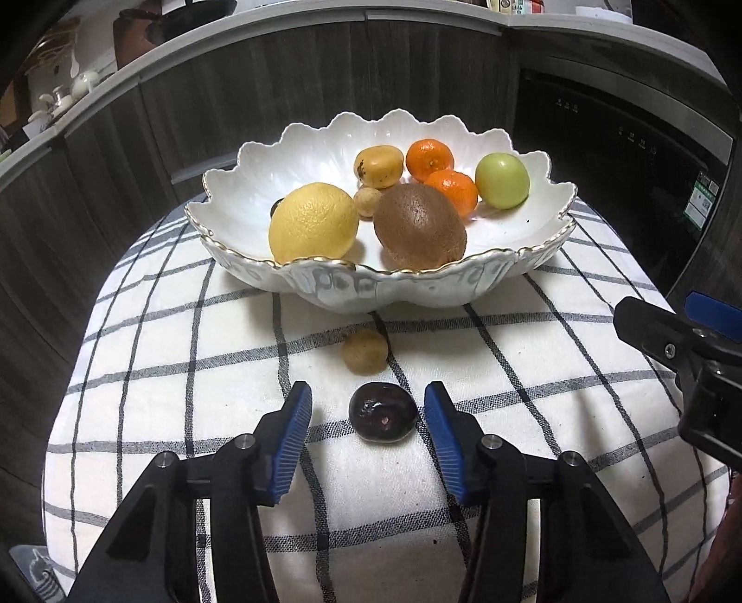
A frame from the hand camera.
(1) In image coordinates where y increases downward, which object has the smaller y value: the small tan fruit at column 365, row 351 or the kiwi?
Solution: The kiwi.
(2) Scanning this photo from top to bottom, which of the lemon or the dark plum do you reach last?
Solution: The dark plum.
(3) Would moving the dark plum rightward in the camera view bring it horizontally closer to the green fruit at column 502, row 180?
Solution: Yes.
(4) From the camera's view, which side of the green fruit at column 502, row 180 should I push, right or left, to slide it away from the dark plum?
Solution: Left.
